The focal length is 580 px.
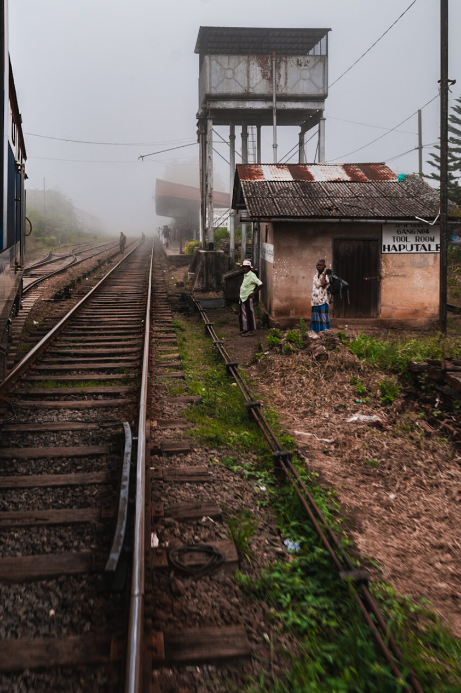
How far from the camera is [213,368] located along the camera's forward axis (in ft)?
30.0

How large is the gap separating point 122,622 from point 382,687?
4.42 ft

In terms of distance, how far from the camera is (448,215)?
1377 cm

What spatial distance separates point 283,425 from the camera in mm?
6872

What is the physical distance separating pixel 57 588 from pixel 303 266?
11.1 meters

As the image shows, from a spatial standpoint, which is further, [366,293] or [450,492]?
[366,293]

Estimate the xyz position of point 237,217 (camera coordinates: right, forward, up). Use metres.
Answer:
(0.26, 20.20, 4.62)

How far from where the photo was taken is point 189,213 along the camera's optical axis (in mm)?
55207

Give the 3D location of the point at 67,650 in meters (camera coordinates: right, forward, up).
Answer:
(-0.81, 3.05, -1.49)

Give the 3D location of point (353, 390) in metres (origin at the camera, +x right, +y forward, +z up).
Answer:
(1.68, 8.09, -0.57)

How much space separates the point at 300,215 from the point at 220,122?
42.8 ft

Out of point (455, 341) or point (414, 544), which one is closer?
point (414, 544)

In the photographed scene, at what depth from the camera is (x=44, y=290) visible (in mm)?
17785

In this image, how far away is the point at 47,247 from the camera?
46.2 meters

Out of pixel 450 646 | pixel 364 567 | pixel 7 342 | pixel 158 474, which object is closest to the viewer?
pixel 450 646

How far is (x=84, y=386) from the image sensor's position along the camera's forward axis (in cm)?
762

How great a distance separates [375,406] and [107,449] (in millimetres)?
3565

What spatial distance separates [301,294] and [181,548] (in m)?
10.4

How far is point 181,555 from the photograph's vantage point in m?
3.99

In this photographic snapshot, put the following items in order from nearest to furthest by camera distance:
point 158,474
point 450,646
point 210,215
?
point 450,646 < point 158,474 < point 210,215

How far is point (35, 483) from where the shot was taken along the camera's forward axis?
4.85 meters

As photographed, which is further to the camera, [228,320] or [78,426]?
[228,320]

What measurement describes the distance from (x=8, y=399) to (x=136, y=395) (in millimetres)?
1496
